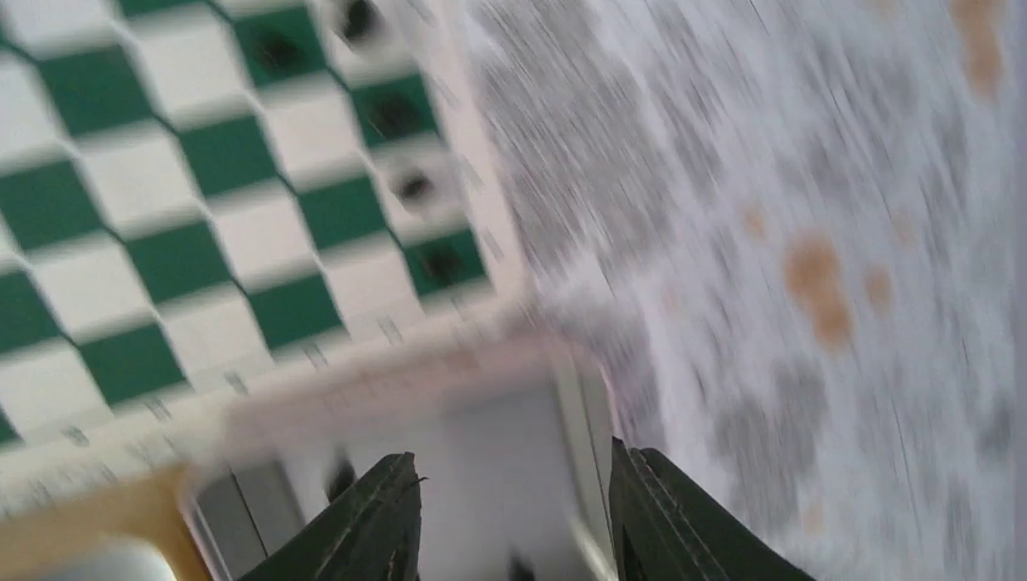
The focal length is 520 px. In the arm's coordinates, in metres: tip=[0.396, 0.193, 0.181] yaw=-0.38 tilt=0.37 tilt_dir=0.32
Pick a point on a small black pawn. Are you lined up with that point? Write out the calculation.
Small black pawn: pixel (280, 55)
Spot straight below the gripper: (432, 295)
Gap right in the image ~ -0.060 m
Gap up in the image ~ 0.109 m
Image right, in the arm's axes = (cos(yaw), sin(yaw)) = (cos(-0.38), sin(-0.38)) = (0.929, -0.371)
Image up, in the arm's axes = (-sin(yaw), cos(yaw)) = (0.371, 0.929)
Move = gap right * image right + gap up * image up = -0.060 * (0.929, -0.371) + 0.109 * (0.371, 0.929) = (-0.015, 0.124) m
Goal = tip + move = (0.396, 0.193) + (-0.015, 0.124) = (0.381, 0.317) m
Distance to move = sqrt((-0.015)**2 + 0.124**2) = 0.125 m
Lined up (within 0.02 m)? 0.125 >= 0.02, so no
